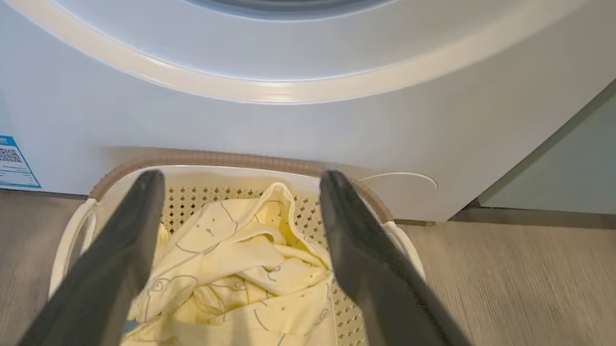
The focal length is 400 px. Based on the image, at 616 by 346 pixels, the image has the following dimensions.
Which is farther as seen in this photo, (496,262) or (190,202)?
(496,262)

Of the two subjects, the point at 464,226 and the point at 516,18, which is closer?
the point at 516,18

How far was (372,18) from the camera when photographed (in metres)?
0.30

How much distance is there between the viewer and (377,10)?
0.29 meters

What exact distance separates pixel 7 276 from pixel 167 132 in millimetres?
266

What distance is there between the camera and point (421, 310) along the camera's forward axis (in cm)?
7.2

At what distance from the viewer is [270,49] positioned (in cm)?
31.3

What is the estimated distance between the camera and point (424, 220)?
603mm

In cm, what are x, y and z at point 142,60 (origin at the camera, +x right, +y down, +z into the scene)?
(-13.3, -9.0, 29.8)

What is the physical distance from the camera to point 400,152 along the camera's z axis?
0.42 metres

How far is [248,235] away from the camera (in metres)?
0.38

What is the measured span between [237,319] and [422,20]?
28.0 cm

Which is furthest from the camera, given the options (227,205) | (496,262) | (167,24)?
(496,262)

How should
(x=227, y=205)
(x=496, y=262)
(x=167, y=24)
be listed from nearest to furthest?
1. (x=167, y=24)
2. (x=227, y=205)
3. (x=496, y=262)

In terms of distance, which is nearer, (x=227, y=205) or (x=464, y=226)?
(x=227, y=205)

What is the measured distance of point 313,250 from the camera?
0.40 metres

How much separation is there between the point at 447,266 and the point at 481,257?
55 mm

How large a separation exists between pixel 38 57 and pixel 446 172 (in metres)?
0.41

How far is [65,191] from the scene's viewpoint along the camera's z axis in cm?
45.0

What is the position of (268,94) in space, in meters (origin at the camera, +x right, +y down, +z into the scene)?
(-0.034, -0.068, 0.340)

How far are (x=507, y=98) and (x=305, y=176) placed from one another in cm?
19.5

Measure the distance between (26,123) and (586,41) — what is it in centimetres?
47.1

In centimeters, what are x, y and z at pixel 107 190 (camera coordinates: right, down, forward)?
(-18.9, 1.8, 35.7)
